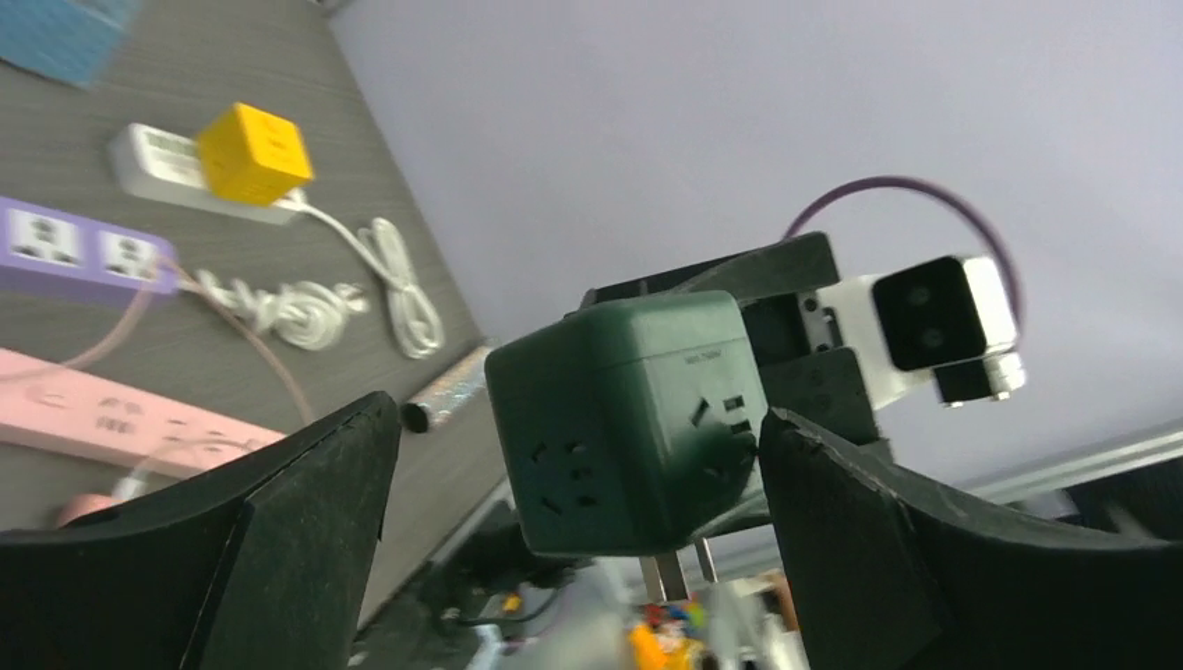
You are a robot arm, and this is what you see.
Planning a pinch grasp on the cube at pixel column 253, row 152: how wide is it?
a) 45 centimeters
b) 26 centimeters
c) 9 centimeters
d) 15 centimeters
c) 9 centimeters

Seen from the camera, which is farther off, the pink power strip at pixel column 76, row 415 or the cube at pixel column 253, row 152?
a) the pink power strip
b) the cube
b) the cube

